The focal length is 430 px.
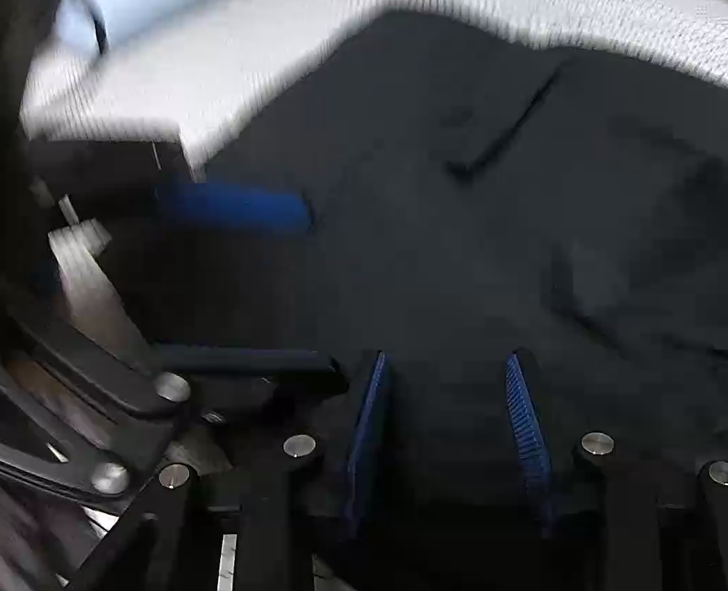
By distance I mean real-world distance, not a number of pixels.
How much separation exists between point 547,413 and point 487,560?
0.054m

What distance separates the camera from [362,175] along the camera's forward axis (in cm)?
17.9

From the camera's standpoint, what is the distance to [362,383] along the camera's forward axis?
0.111m

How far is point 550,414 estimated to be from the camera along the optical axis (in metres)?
0.089

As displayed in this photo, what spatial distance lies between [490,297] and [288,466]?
9.4 centimetres

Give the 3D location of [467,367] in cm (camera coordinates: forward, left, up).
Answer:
(13.3, -3.3, -2.4)

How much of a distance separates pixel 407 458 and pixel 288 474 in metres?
0.056

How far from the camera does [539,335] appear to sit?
133 mm

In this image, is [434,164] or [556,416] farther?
[434,164]

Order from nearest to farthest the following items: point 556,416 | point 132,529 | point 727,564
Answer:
point 727,564 → point 132,529 → point 556,416

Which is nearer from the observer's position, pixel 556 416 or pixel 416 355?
pixel 556 416

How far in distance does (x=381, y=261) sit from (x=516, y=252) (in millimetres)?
51

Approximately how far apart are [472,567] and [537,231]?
0.123 meters

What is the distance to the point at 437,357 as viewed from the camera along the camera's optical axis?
139 mm

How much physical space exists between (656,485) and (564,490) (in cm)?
1.8

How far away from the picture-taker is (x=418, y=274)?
0.157 metres

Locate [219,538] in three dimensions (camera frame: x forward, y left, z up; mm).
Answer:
(72, 31, -49)

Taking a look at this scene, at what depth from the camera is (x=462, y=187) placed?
169mm

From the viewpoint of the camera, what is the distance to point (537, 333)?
0.133 meters

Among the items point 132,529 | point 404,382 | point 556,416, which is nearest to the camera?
point 132,529

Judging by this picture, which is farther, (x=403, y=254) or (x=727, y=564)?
(x=403, y=254)

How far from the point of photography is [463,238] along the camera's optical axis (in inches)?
6.27

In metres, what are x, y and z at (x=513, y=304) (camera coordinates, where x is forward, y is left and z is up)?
(0.142, -0.052, -0.004)
